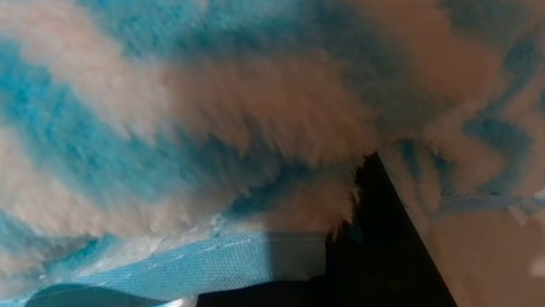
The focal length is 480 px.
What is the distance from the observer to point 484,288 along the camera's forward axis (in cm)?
23.5

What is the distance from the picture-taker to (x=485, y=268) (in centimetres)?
23.6

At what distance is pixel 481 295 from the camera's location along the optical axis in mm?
235

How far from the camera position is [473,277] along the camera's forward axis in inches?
9.27

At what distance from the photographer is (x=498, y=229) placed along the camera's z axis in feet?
0.784

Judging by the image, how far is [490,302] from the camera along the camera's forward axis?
9.21 inches

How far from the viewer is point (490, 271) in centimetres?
23.6

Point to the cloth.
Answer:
(171, 71)
